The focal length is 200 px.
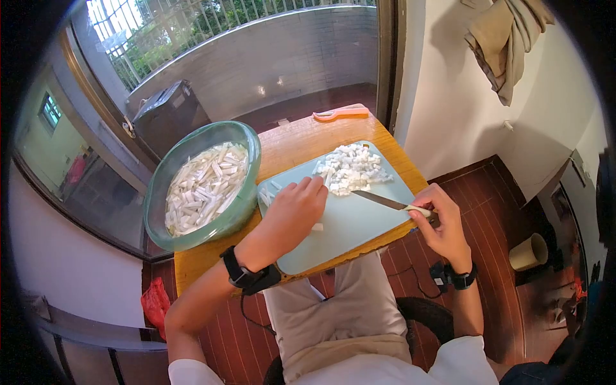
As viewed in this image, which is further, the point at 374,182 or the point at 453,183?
the point at 453,183

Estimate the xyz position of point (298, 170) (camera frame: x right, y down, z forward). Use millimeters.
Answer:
(-29, -63, 435)

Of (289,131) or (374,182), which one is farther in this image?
(289,131)

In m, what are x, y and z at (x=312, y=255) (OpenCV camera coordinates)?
(0.002, 0.104, 0.354)

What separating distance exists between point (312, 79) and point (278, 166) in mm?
1811

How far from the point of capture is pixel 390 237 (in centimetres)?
33.3

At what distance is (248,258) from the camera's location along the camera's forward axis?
10.34 inches

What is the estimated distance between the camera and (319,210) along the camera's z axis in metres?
0.30

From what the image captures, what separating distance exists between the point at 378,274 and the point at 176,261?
1.790 ft

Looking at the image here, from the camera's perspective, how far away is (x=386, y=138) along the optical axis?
0.45m

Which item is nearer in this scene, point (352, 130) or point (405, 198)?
point (405, 198)

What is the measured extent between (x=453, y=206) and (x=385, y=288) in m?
0.36

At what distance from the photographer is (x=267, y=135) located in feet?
1.70

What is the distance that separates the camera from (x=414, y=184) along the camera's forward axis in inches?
14.73

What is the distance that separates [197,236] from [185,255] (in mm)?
153

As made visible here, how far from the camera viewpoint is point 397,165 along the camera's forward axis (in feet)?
1.32

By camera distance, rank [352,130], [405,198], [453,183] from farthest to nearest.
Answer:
1. [453,183]
2. [352,130]
3. [405,198]

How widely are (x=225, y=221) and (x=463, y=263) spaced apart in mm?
414

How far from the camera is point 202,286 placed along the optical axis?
0.850ft

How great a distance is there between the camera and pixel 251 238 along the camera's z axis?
0.27 m

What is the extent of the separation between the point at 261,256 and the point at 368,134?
1.238ft

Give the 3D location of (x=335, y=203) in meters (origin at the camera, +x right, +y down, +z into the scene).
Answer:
(0.046, 0.008, 0.377)

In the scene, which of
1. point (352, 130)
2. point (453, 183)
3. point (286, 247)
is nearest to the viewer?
point (286, 247)
